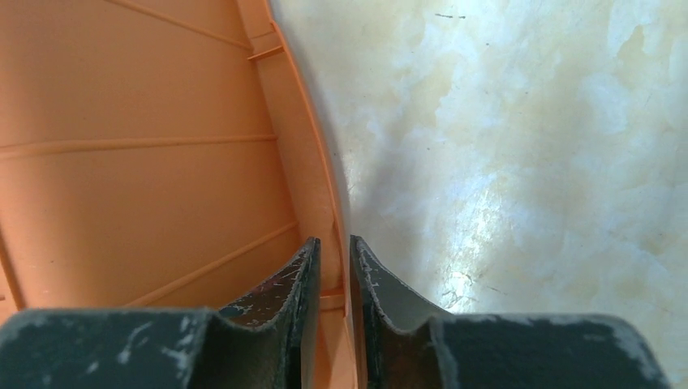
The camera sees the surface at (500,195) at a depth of 15.7 cm.
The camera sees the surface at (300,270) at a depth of 10.2 cm.
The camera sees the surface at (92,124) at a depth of 10.2 cm.
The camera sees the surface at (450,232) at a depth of 16.3 cm.
